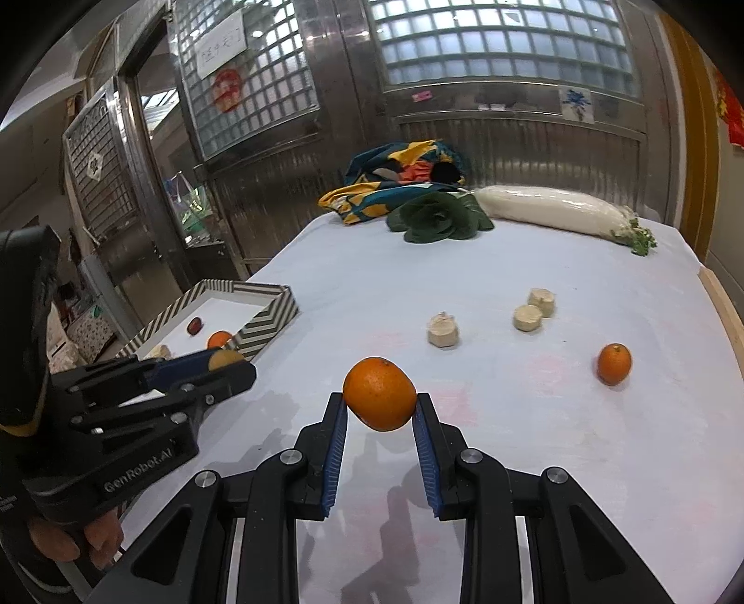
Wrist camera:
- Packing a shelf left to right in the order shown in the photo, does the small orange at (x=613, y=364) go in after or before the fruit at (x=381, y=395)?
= after
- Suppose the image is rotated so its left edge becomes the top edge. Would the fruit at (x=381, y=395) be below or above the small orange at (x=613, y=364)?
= above
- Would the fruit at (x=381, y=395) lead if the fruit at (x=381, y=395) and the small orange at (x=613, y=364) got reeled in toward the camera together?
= yes
